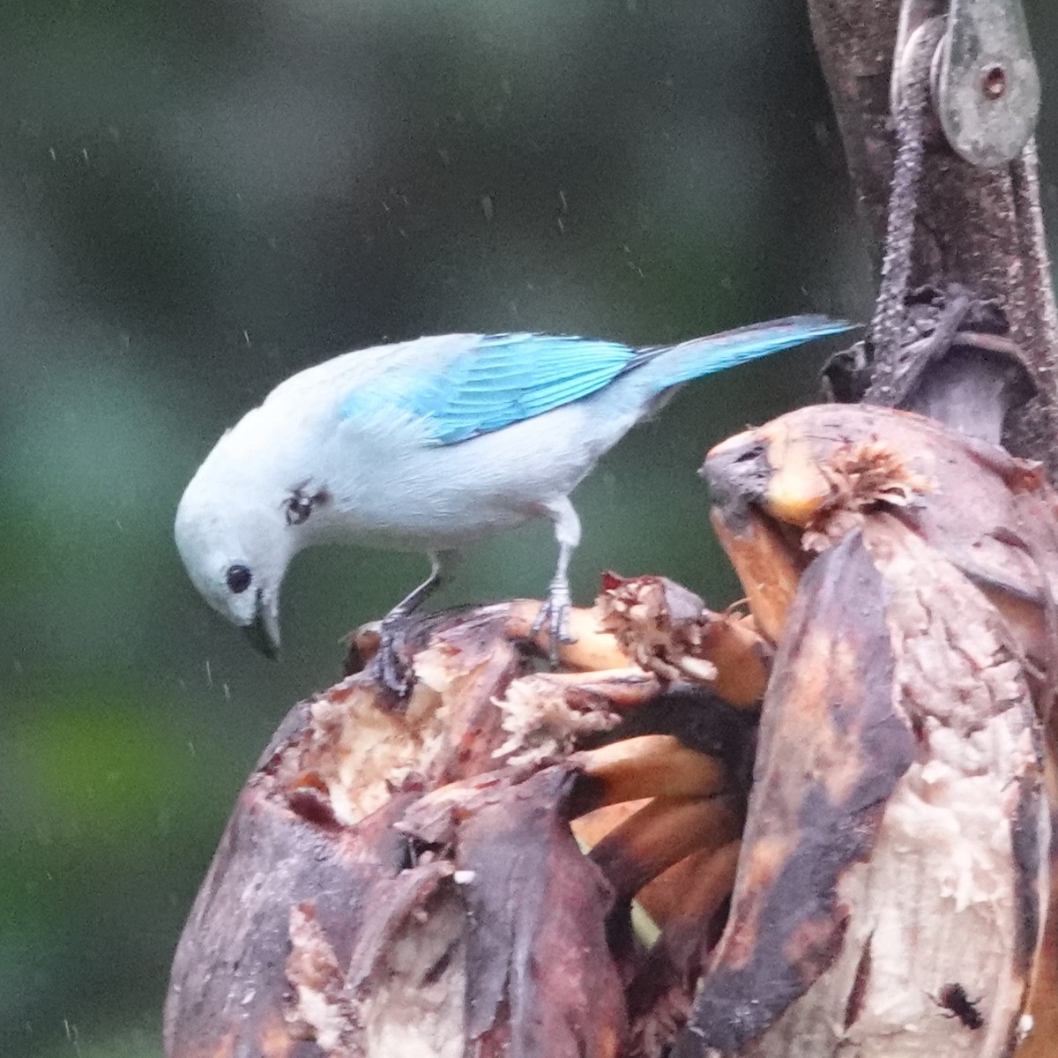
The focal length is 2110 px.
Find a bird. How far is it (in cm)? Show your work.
Pixel: (428, 458)
Opposite edges: (180, 548), (841, 321)
Span in pixels = sqrt((841 - 180)^2 + (548 - 321)^2) = 699 px
True span: about 15.0 cm
Distance = focal length * true span / span in pixels = 2110 * 15.0 / 699 = 45.3 cm
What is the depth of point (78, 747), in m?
0.482
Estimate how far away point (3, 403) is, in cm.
49.2
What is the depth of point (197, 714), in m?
0.498
